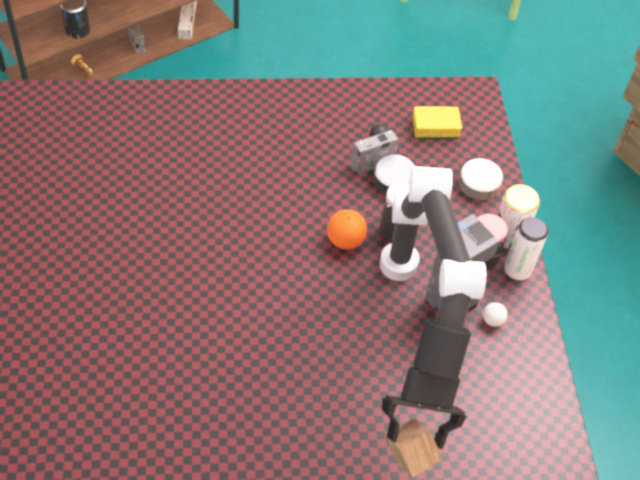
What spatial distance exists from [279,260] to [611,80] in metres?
1.86

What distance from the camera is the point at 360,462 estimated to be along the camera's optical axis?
1642 mm

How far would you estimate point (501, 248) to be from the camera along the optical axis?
1838mm

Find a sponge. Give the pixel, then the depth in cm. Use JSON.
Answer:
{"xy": [436, 123], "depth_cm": 205.5}

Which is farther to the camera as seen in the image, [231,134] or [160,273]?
[231,134]

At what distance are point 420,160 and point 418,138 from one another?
5.7 centimetres

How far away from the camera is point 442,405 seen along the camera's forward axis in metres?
1.46

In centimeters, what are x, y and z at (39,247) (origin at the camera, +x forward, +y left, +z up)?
(185.5, 52.2, -1.4)

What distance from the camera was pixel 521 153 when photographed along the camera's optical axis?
3.08 m

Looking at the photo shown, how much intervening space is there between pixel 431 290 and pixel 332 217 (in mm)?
232

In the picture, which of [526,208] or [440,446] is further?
[526,208]

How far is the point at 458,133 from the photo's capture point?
6.775 feet

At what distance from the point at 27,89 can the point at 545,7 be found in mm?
2052

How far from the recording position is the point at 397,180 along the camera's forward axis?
1959mm

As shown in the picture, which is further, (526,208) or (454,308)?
(526,208)

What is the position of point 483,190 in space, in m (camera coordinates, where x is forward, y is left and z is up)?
(1.961, -0.322, 0.097)

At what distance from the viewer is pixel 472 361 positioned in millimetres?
1769

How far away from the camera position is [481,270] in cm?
142.6
